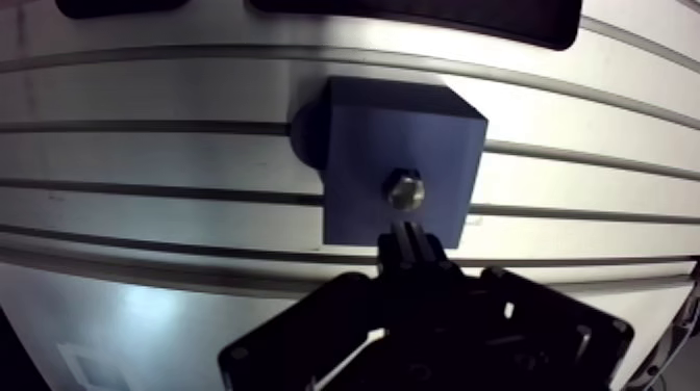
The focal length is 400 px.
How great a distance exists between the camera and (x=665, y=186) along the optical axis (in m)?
0.273

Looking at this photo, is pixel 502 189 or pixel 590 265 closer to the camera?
pixel 502 189

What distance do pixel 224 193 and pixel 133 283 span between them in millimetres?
117

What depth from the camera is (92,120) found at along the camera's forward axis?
0.798 ft

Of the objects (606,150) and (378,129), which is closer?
(378,129)

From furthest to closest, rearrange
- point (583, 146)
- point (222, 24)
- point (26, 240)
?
point (26, 240) > point (583, 146) > point (222, 24)

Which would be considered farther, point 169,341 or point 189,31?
point 169,341

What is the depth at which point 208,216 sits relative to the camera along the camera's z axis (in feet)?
0.915

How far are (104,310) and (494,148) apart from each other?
35.3 centimetres

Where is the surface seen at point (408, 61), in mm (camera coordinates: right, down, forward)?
(45, -85, 232)

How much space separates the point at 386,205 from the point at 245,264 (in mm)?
152

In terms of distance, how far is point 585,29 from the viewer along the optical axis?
0.702ft

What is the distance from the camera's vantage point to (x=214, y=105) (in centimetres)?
23.8

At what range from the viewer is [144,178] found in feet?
0.860

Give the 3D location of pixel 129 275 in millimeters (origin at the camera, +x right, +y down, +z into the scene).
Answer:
(-171, 63, 298)

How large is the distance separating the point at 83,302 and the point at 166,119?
20.2 cm

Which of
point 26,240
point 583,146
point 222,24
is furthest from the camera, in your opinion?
point 26,240

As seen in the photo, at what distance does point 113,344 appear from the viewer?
0.336 m

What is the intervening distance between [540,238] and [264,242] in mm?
219

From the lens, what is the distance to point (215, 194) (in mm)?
274

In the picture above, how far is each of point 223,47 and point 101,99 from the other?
0.307ft

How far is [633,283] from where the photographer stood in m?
0.326

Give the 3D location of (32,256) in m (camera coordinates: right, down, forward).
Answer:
(-0.283, 0.053, 0.293)
